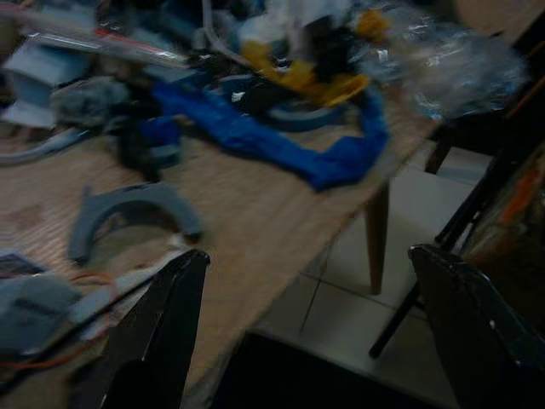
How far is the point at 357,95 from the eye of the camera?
0.844ft

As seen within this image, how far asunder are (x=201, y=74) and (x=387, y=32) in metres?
0.15

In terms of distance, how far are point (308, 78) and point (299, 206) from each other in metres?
0.10

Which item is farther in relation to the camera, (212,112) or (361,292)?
(361,292)

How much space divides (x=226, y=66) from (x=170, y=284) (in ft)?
0.75

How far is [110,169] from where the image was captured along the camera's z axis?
23.6 cm

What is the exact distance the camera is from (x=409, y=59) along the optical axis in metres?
0.27

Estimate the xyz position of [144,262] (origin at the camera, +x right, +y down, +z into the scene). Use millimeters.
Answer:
(-71, 31, 188)

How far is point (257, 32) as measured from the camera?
28.8 centimetres

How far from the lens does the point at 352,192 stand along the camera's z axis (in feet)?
0.74

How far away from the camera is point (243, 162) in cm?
24.1

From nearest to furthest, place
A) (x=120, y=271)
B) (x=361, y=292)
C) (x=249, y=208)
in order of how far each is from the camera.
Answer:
(x=120, y=271), (x=249, y=208), (x=361, y=292)

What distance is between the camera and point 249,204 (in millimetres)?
217

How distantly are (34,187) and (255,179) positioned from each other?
14.5 centimetres

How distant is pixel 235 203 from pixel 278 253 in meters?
0.04

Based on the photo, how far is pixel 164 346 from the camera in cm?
7.2

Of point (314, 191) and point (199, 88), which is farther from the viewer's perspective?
point (199, 88)

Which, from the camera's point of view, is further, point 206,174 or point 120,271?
point 206,174

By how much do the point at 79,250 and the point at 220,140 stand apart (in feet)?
0.36

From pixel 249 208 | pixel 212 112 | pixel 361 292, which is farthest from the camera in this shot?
pixel 361 292

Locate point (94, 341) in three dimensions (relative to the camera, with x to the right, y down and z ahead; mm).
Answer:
(-84, 64, 160)

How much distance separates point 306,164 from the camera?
23.0 centimetres

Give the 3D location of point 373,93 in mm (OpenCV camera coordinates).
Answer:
(73, -83, 260)
